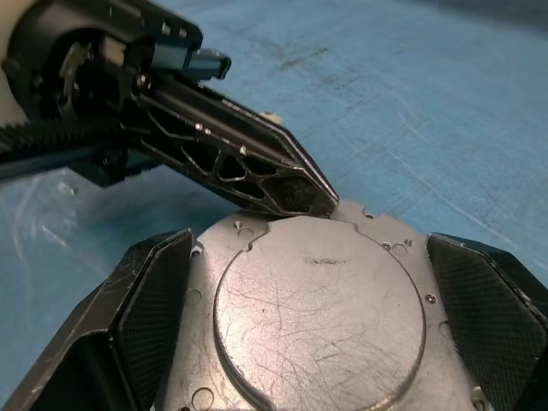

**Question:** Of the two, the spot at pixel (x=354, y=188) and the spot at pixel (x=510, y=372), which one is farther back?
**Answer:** The spot at pixel (x=354, y=188).

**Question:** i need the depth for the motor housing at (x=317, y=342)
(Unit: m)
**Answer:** 0.075 meters.

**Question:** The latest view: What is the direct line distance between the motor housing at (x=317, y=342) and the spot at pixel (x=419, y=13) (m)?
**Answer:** 0.353 meters.

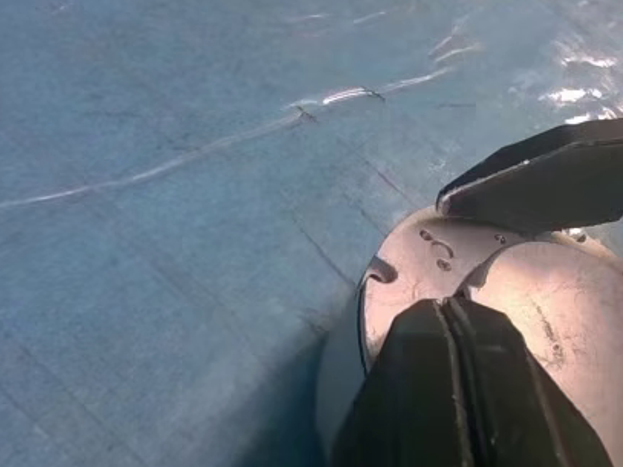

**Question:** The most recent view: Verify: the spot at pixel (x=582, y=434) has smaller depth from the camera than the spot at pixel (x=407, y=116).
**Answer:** Yes.

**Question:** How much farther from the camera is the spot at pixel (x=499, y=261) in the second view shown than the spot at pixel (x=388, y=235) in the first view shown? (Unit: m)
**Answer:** 0.022 meters.

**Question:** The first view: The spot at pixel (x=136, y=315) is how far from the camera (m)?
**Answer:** 0.063 meters.

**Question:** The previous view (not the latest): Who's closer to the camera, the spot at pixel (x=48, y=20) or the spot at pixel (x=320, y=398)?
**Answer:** The spot at pixel (x=320, y=398).

